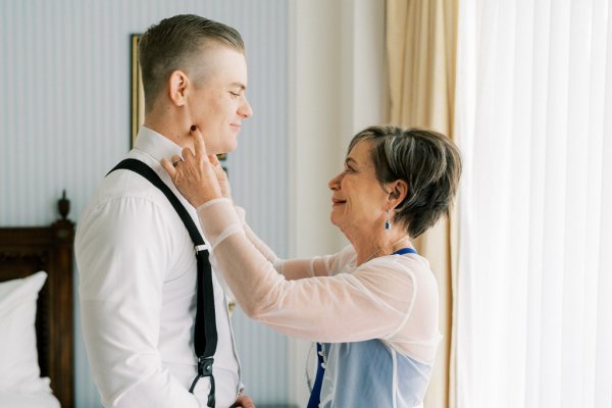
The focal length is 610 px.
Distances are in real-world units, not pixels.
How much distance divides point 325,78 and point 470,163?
119cm

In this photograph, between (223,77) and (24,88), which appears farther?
(24,88)

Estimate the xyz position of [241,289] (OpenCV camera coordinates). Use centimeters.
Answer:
(-14, 18, 131)

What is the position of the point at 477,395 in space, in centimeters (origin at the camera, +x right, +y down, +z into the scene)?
(62, 69, 221)

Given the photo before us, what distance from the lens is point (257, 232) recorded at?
3.25 meters

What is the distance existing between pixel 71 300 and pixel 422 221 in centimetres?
212

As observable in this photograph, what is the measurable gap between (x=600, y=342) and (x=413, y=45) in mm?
1511

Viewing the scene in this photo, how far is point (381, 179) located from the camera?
153 centimetres

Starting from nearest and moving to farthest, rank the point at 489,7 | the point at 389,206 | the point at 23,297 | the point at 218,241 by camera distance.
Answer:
the point at 218,241 < the point at 389,206 < the point at 489,7 < the point at 23,297

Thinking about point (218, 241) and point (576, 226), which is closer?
point (218, 241)

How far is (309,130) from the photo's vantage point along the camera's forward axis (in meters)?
3.20

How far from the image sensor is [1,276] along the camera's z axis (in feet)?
9.86

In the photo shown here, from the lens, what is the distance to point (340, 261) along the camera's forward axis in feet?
6.12

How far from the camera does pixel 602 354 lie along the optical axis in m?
1.58

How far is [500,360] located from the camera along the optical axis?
2.10m

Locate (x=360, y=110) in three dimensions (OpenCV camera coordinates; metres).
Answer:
(0.26, -0.45, 2.94)

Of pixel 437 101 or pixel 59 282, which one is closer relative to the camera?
pixel 437 101

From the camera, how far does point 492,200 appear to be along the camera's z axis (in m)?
2.11

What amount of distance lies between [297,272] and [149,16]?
73.9 inches

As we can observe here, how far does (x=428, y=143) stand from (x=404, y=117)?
3.73 feet

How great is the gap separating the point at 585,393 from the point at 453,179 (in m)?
0.71

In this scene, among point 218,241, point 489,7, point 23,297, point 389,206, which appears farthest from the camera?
point 23,297

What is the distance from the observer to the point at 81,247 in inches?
48.8
